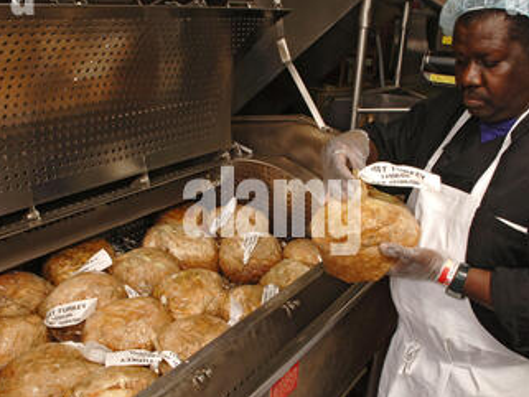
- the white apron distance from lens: 1.171 m
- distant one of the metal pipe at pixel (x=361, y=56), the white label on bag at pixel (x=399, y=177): the metal pipe
